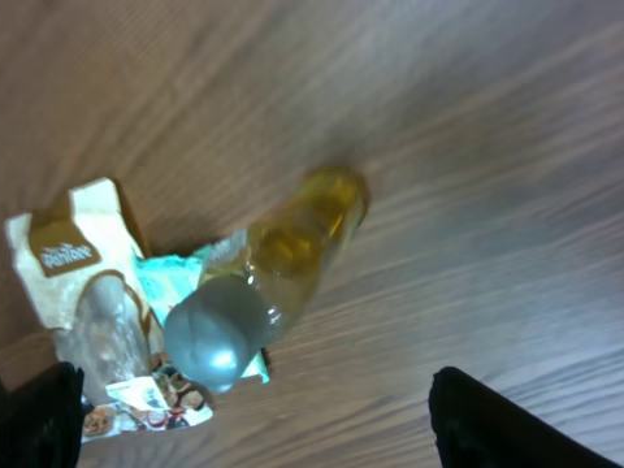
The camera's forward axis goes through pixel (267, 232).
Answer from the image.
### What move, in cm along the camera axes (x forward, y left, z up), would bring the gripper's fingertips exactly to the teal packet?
20.4, 6.9, 0.5

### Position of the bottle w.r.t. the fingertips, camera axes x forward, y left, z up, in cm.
5.5, 0.0, 2.3

